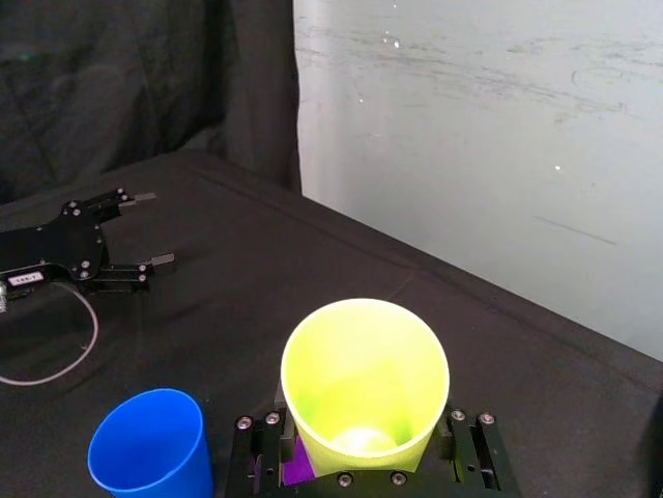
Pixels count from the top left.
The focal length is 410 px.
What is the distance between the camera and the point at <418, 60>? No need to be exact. 70 centimeters
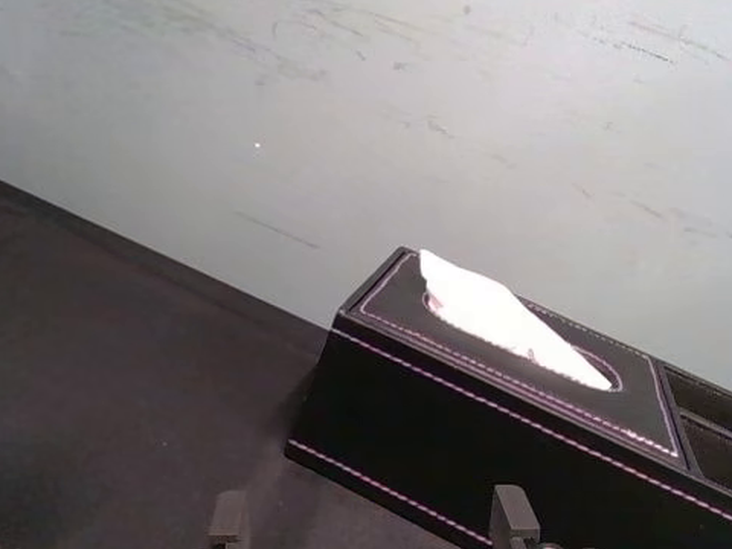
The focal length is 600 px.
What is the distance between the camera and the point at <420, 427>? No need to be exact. 29 centimeters
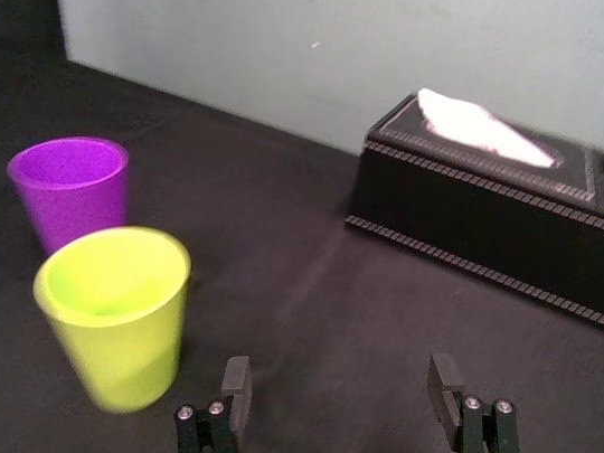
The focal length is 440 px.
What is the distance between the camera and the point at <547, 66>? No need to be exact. 61 centimeters
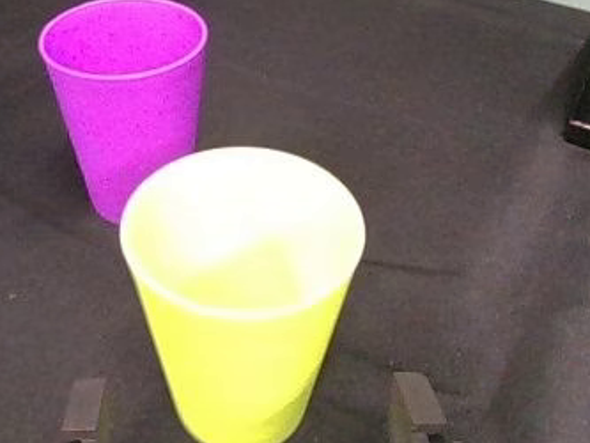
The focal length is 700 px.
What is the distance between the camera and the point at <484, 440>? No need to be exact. 24 centimeters
